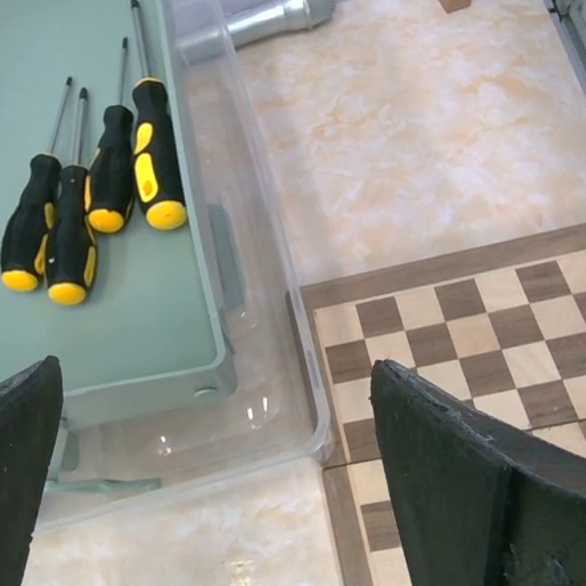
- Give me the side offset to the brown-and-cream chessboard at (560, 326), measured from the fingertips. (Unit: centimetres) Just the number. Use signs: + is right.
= 24.1
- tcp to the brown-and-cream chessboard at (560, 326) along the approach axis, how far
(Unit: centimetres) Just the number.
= 16.4
